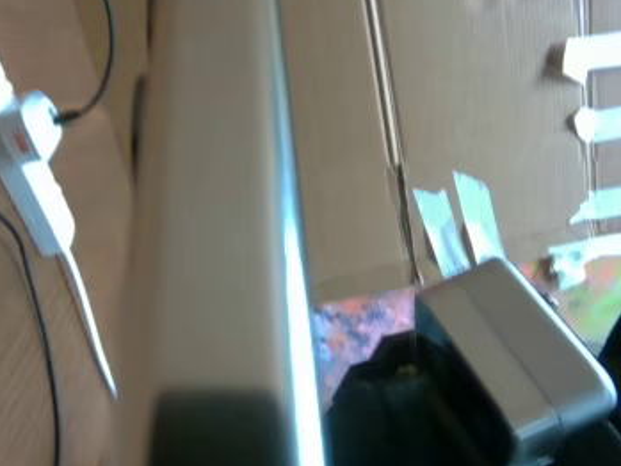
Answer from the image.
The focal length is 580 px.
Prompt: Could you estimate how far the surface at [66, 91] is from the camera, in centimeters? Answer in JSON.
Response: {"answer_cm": 71.4}

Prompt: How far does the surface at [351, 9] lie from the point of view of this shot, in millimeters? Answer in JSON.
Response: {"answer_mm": 909}

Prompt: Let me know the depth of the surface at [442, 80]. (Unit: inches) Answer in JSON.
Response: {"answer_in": 37.8}

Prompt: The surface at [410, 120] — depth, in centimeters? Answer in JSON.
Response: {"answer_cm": 97.5}

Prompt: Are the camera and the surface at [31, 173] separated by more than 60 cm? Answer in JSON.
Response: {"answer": false}

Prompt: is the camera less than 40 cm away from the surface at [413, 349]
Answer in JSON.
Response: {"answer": true}

